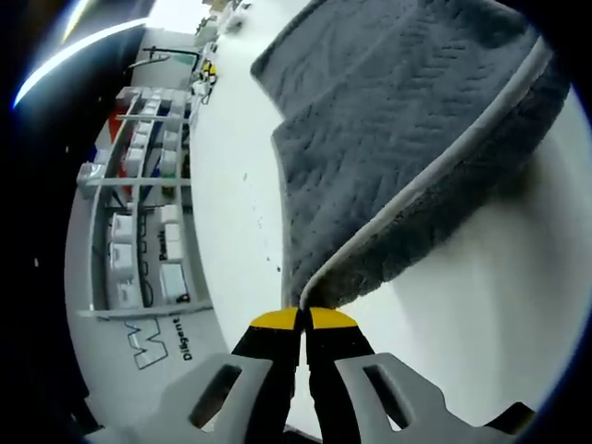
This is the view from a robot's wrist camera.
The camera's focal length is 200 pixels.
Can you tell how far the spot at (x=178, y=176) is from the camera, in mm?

The camera is 2209 millimeters from the spot at (x=178, y=176).

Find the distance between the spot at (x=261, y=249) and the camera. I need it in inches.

Looks like 15 inches.

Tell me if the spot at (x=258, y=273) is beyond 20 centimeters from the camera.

Yes

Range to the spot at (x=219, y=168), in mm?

I'd say 586 millimeters.

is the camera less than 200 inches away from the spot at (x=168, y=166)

Yes

